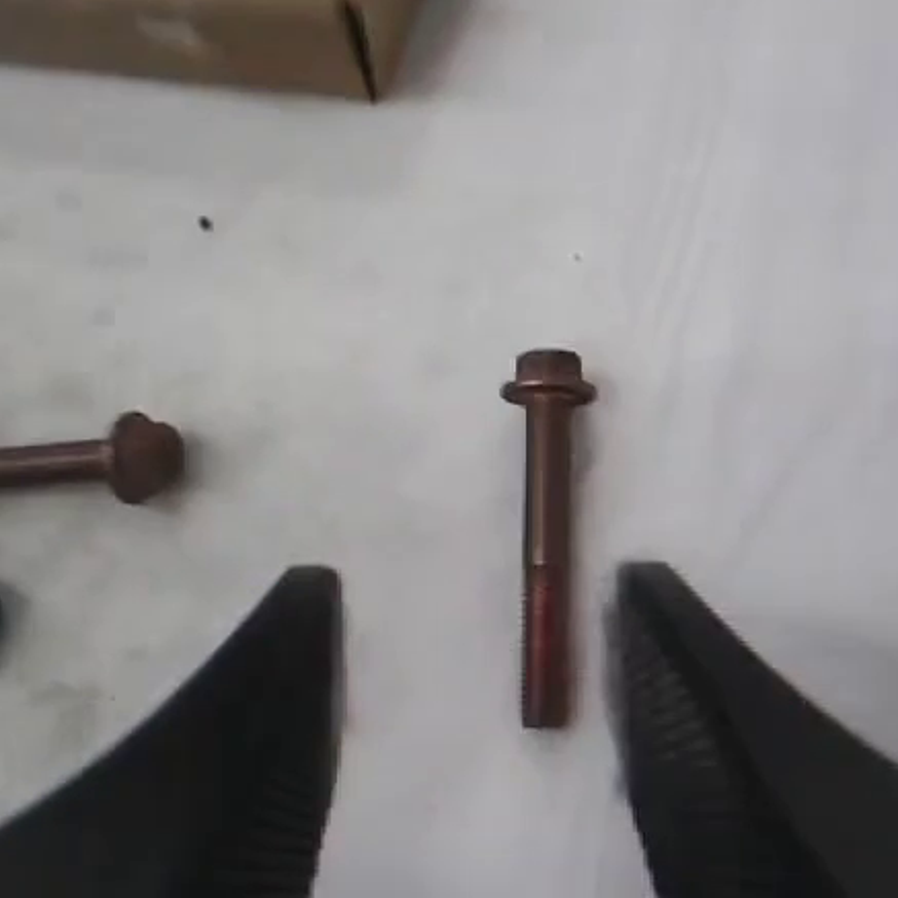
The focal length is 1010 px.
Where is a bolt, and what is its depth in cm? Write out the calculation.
Location: (547, 385)
Edge pixels: (548, 350), (548, 728)
Span in the image = 728 − 350 = 378 px
Real span ≈ 7.7 cm
Distance from the camera = focal length × real span ÷ span in the image = 1010 × 7.7 ÷ 378 = 20.6 cm
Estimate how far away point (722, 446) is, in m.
0.218
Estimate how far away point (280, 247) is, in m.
0.254
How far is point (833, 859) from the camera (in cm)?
6.4
